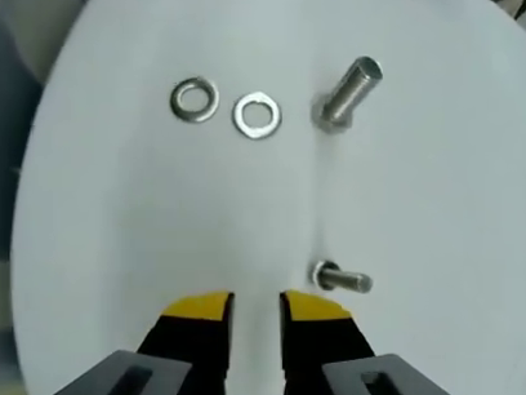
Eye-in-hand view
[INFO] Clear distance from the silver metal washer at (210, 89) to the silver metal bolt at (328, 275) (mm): 121
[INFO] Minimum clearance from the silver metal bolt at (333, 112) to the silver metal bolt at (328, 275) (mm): 91
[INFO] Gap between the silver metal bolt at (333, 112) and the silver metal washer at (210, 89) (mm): 71
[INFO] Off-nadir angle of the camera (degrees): 13
